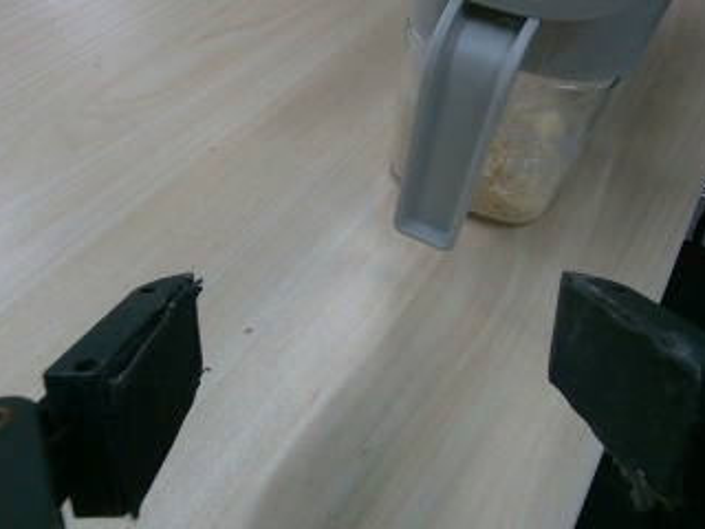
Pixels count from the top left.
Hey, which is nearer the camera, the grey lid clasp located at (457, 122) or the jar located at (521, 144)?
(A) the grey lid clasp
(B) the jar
(A)

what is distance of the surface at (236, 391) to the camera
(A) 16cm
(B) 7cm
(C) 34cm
(A)

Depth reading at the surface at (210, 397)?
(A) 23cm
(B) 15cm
(B)

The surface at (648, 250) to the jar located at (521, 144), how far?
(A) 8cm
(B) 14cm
(A)

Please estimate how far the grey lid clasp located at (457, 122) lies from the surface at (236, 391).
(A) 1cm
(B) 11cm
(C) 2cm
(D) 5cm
(B)

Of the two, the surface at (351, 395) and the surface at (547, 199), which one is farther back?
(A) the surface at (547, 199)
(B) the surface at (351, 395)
(A)

